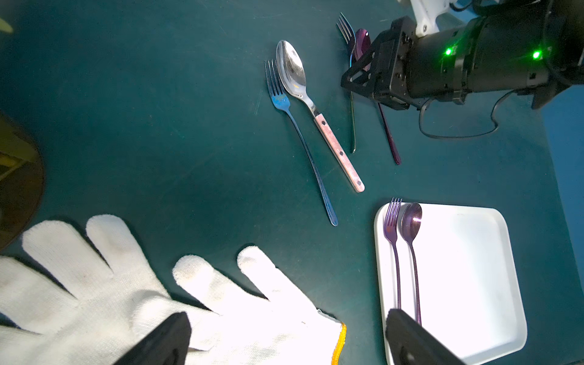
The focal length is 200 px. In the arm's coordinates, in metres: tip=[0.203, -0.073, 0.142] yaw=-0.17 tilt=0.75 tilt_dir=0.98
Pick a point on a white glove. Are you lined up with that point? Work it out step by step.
White glove: at (252, 331)
Going straight down, the gripper lands at: (244, 271)
Gap right in the picture ≈ 0.010 m
Gap up in the picture ≈ -0.053 m
Picture right, in the arm's axes = (cos(yaw), sin(yaw)) = (cos(-0.17), sin(-0.17)) = (0.986, -0.169)
Picture up, in the arm's axes = (-sin(yaw), cos(yaw)) = (0.169, 0.986)
Move = gap right * picture right + gap up * picture up = 0.010 * (0.986, -0.169) + (-0.053) * (0.169, 0.986) = (0.001, -0.054) m
Target = tip + move = (0.203, -0.073) + (0.001, -0.054) = (0.204, -0.127) m
Length of the move = sqrt(0.001^2 + (-0.054)^2) = 0.054 m
Lined up (within 0.02 m)? 0.054 >= 0.02, so no
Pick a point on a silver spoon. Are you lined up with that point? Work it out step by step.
Silver spoon: at (290, 70)
Going straight down, the gripper lands at: (244, 271)
Gap right in the picture ≈ 0.045 m
Gap up in the picture ≈ 0.226 m
Picture right, in the arm's axes = (cos(yaw), sin(yaw)) = (cos(-0.17), sin(-0.17)) = (0.986, -0.169)
Picture up, in the arm's axes = (-sin(yaw), cos(yaw)) = (0.169, 0.986)
Move = gap right * picture right + gap up * picture up = 0.045 * (0.986, -0.169) + 0.226 * (0.169, 0.986) = (0.083, 0.215) m
Target = tip + move = (0.203, -0.073) + (0.083, 0.215) = (0.286, 0.142) m
Length of the move = sqrt(0.083^2 + 0.215^2) = 0.230 m
Lined up (within 0.02 m)? 0.230 >= 0.02, so no
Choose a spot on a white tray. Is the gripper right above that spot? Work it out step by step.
White tray: at (471, 306)
Going straight down, the gripper lands at: (244, 271)
Gap right in the picture ≈ 0.362 m
Gap up in the picture ≈ -0.067 m
Picture right, in the arm's axes = (cos(yaw), sin(yaw)) = (cos(-0.17), sin(-0.17)) = (0.986, -0.169)
Picture up, in the arm's axes = (-sin(yaw), cos(yaw)) = (0.169, 0.986)
Move = gap right * picture right + gap up * picture up = 0.362 * (0.986, -0.169) + (-0.067) * (0.169, 0.986) = (0.346, -0.127) m
Target = tip + move = (0.203, -0.073) + (0.346, -0.127) = (0.549, -0.200) m
Length of the move = sqrt(0.346^2 + (-0.127)^2) = 0.369 m
Lined up (within 0.02 m)? 0.369 >= 0.02, so no
